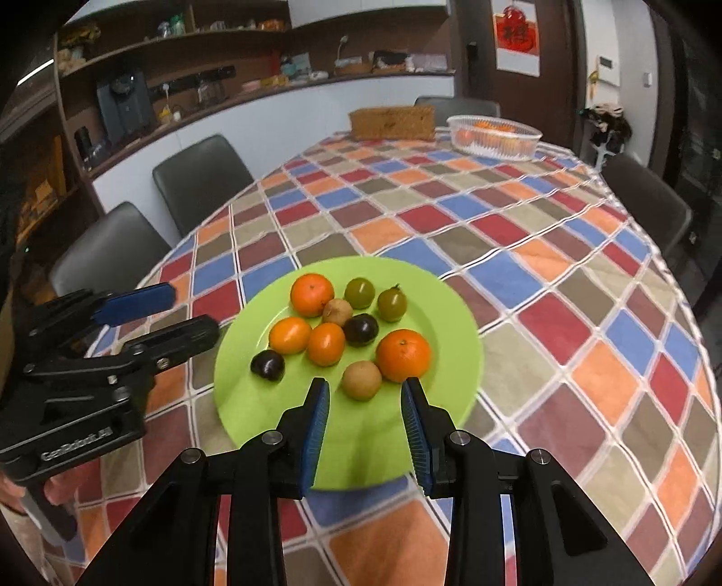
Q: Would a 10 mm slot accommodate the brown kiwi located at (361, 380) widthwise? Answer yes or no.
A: no
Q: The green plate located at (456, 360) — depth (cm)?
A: 19.9 cm
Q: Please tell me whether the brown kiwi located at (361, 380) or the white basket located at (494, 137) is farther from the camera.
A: the white basket
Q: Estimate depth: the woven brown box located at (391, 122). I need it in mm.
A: 679 mm
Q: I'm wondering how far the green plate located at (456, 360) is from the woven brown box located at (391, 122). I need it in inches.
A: 29.9 in
